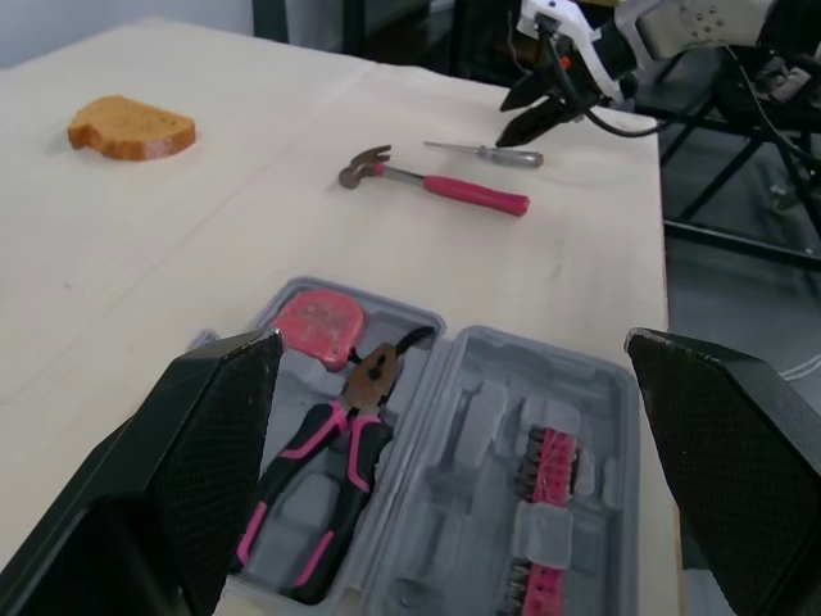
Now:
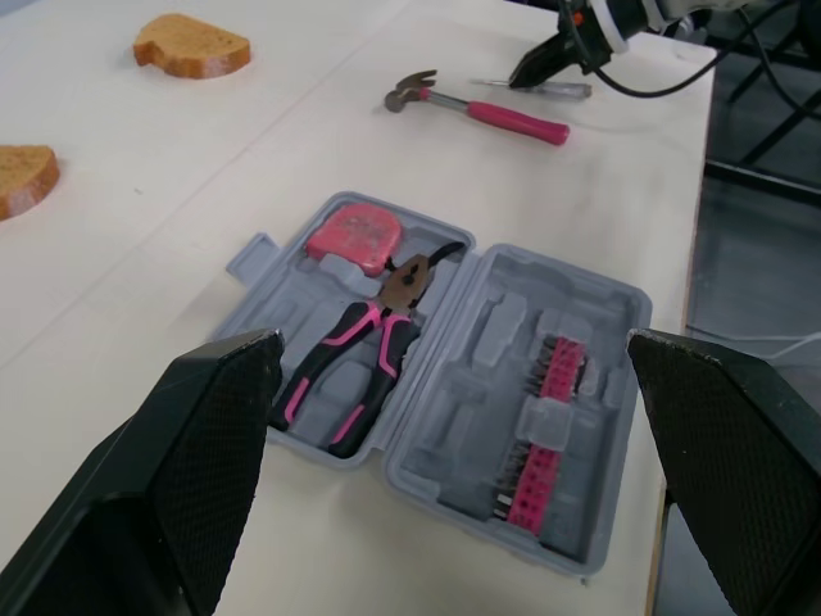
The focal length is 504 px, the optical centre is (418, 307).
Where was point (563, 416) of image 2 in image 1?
[562, 524]
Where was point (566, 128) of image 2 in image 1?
[525, 199]
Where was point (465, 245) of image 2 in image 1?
[434, 330]
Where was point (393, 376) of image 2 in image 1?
[365, 491]
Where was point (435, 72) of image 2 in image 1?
[389, 147]
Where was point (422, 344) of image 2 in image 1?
[396, 449]
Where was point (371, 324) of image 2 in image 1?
[336, 428]
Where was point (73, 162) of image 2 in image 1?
out of view
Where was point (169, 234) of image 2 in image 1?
[102, 333]
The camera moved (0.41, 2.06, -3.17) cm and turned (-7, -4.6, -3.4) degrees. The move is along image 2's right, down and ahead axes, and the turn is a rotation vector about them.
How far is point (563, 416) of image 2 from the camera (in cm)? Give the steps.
Same point in image 1: (562, 524)
Lens distortion: small
Corrected for the turn = (562, 524) rotated by (7, 4.6, 3.4) degrees = (588, 468)
Shift in y = 468 - 416 = 52 px
Pixels from centre = 468 - 307 = 161 px
Depth = (focal length * move down - pixels from centre * move ahead) / shift = (504 * 2.06 - 161 * (-3.17)) / 52 = (1038.24 - (-510.37)) / 52 = 1548.61 / 52 = 29.8 cm
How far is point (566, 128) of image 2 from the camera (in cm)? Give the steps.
Same point in image 1: (525, 199)
Lens distortion: small
Corrected for the turn = (525, 199) rotated by (7, 4.6, 3.4) degrees = (581, 138)
Shift in x = 581 - 566 = 15 px
Pixels from centre = 581 - 418 = 163 px
Depth = (focal length * move right - pixels from centre * move ahead) / shift = (504 * 0.41 - 163 * (-3.17)) / 15 = (206.64 - (-516.71)) / 15 = 723.35 / 15 = 48.2 cm
